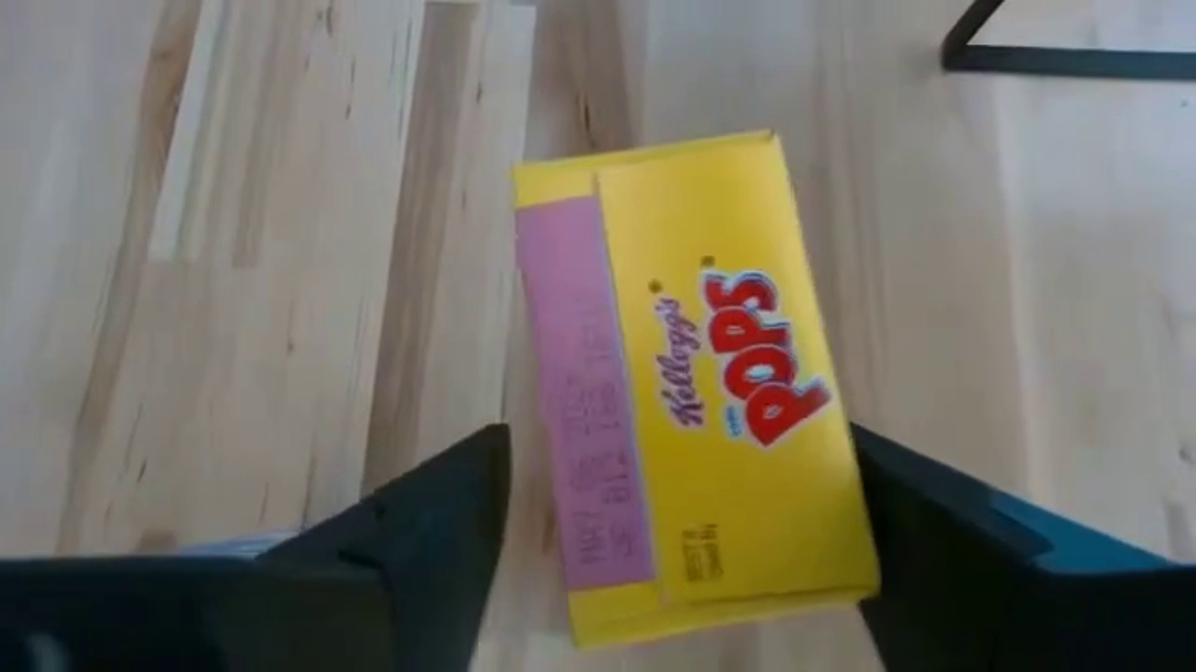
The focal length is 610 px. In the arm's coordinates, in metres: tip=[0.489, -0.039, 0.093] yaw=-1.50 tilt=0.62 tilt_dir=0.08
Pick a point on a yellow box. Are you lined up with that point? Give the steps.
Yellow box: pixel (694, 439)
Going straight down, the gripper lands at: (666, 439)
Offset right in the image ~ 0.002 m
Offset up in the image ~ -0.002 m
Image right, in the arm's axes = (cos(yaw), sin(yaw)) = (cos(-1.50), sin(-1.50)) = (0.071, -0.997)
Image up, in the arm's axes = (-sin(yaw), cos(yaw)) = (0.997, 0.071)
Move = offset right * image right + offset up * image up = 0.002 * (0.071, -0.997) + (-0.002) * (0.997, 0.071) = (-0.002, -0.002) m
Target = tip + move = (0.489, -0.039) + (-0.002, -0.002) = (0.487, -0.041) m
Length of the move = sqrt((-0.002)**2 + (-0.002)**2) = 0.003 m
Lined up (within 0.02 m)? 0.003 < 0.02, so yes
